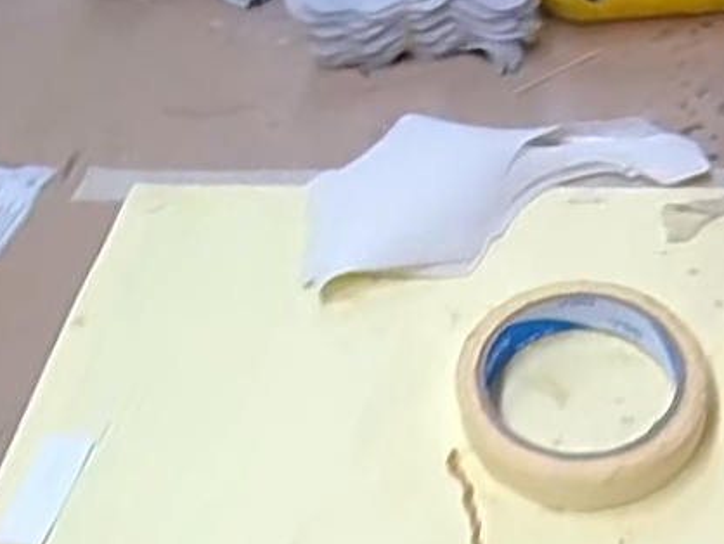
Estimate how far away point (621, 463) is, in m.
0.410
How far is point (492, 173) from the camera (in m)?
0.507
